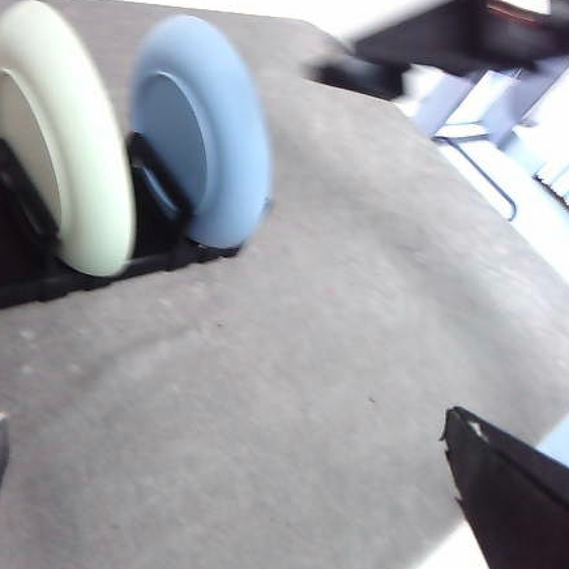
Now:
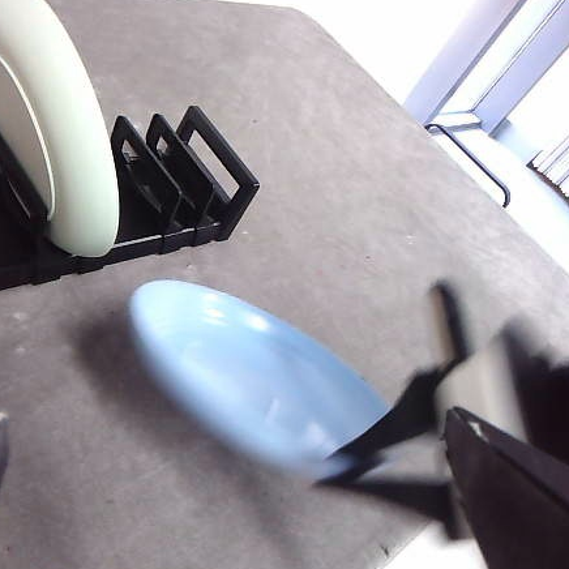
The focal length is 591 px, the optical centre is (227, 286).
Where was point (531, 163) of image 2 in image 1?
[536, 175]
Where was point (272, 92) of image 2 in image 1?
[282, 105]
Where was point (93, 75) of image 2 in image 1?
[104, 87]
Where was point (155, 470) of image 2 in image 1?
[162, 495]
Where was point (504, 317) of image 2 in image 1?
[514, 337]
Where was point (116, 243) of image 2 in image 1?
[126, 260]
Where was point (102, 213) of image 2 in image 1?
[112, 230]
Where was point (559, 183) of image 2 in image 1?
[563, 195]
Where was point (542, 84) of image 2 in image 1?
[550, 96]
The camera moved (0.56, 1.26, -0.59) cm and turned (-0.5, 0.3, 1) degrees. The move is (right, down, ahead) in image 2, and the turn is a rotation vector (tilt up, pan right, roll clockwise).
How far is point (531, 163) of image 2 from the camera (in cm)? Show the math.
Same point in image 1: (536, 175)
Lens distortion: small
Corrected for the turn = (536, 175) rotated by (0.5, -0.3, -1) degrees = (531, 165)
Disparity in y = 165 - 163 = 2 px, too small to triangulate
Depth by eye ~ 343.9 cm
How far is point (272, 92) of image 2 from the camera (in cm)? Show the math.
Same point in image 1: (282, 105)
Lens distortion: small
Corrected for the turn = (282, 105) rotated by (0.5, -0.3, -1) degrees = (276, 99)
Disparity in y = 99 - 92 = 7 px, too small to triangulate
Depth by eye ~ 88.5 cm
